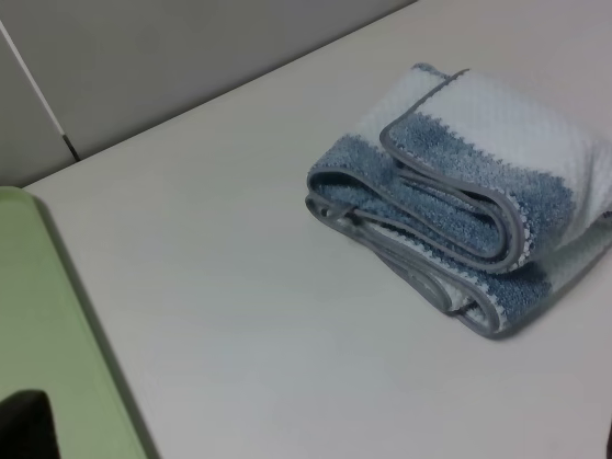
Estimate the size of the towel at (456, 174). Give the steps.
Physical span: about 20.6 cm
Edge pixels: (371, 110), (584, 270)
Span in pixels = sqrt((584 - 371)^2 + (270 - 110)^2) = 266 px
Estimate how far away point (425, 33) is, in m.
0.65
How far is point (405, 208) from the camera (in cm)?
46.7
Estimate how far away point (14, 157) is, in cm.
56.4
